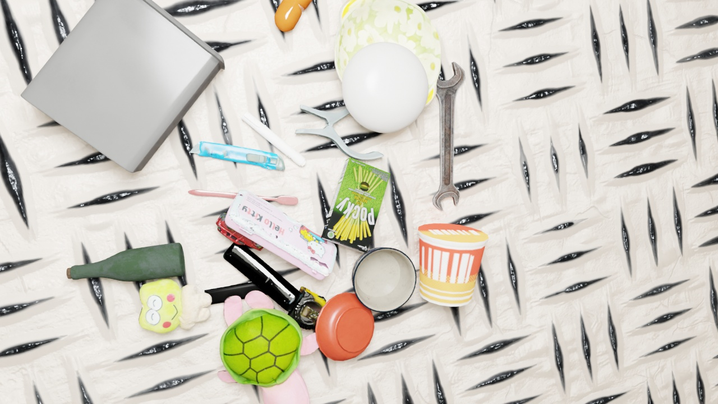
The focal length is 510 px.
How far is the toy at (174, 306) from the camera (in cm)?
85.3
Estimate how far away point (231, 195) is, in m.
0.87
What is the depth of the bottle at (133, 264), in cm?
82.6
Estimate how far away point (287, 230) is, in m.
0.84
